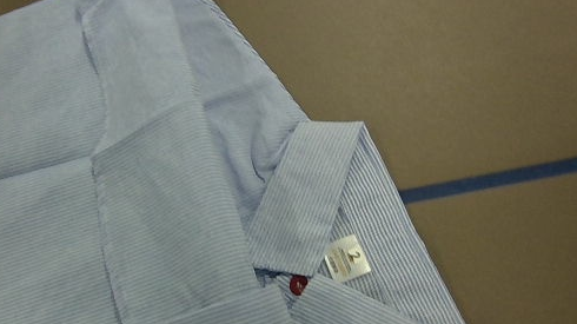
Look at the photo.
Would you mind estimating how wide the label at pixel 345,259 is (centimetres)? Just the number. 2.4
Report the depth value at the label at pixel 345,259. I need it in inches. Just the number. 13.3
